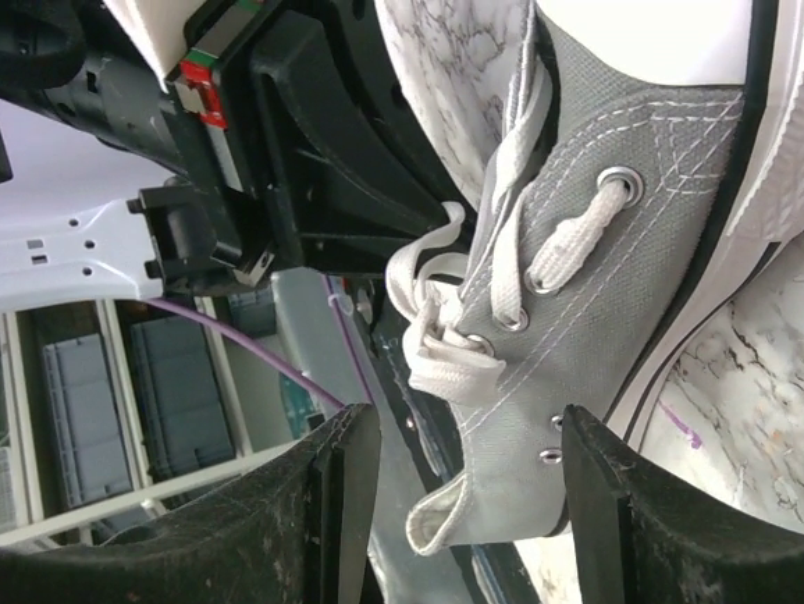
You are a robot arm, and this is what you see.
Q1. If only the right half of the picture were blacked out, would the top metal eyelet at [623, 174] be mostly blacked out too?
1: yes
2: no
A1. 1

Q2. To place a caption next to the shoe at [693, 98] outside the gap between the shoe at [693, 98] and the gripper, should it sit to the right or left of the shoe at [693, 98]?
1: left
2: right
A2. 2

